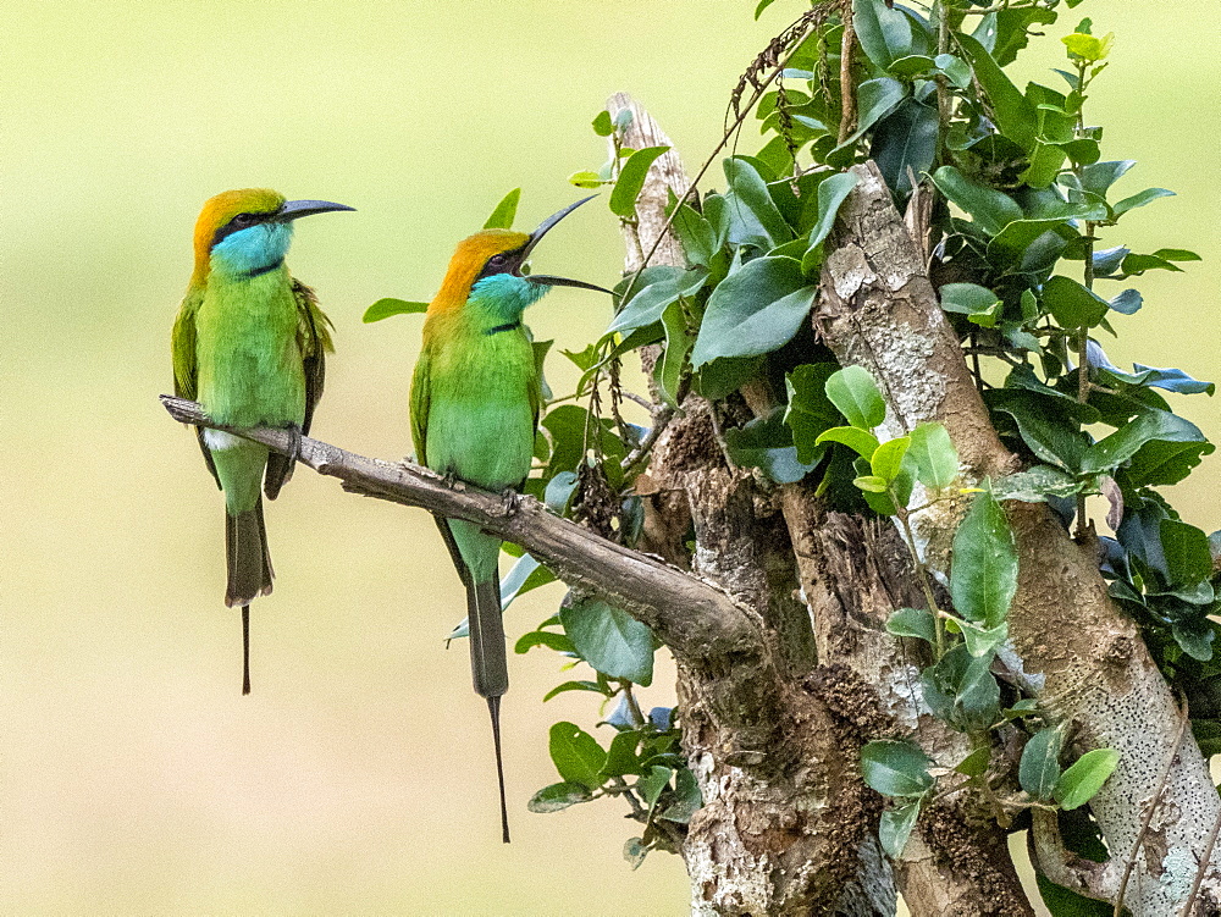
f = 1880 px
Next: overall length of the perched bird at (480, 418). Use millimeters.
around 222mm
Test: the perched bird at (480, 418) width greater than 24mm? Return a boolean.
True
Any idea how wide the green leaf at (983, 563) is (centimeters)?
1.9cm, roughly.
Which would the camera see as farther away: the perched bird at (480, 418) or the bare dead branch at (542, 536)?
The perched bird is more distant.
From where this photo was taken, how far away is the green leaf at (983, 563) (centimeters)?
The camera is 55.3cm from the green leaf at (983, 563).
